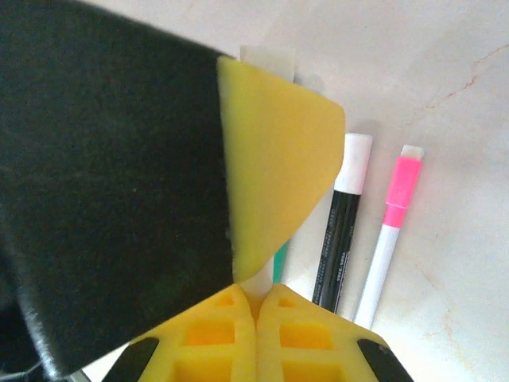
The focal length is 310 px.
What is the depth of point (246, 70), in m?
0.044
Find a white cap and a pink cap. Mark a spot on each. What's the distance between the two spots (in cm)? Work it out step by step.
White cap: pixel (348, 182), depth ≈ 16.5 cm
Pink cap: pixel (407, 169), depth ≈ 15.1 cm
Offset across the image ≈ 2.5 cm
Depth offset = 16.5 - 15.1 = 1.4 cm
Total distance = √(offset across the image² + depth offset²) = √(2.5² + 1.4²) = 2.9 cm
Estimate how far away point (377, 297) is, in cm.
16.5
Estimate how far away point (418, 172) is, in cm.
15.0
